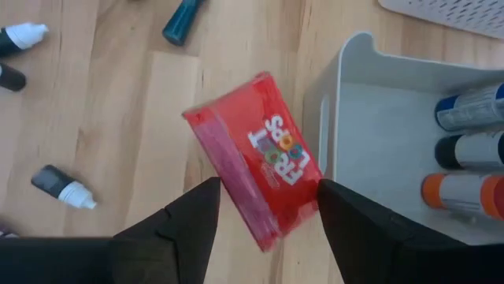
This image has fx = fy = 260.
The left/right displacement of the red packet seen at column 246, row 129 relative to the tool tip is 0.012 m to the left.
The lateral move that lines the hand up with the white perforated plastic basket seen at column 475, row 16 is 0.208 m to the right.
The fingertips would draw even with the red packet after a forward move of 0.006 m.
Judging by the wrist camera, the tool tip reaches alignment with the white perforated plastic basket seen at column 475, row 16 by moving up.
To be level with the white bin seen at column 372, row 130, the gripper must still advance 0.144 m.
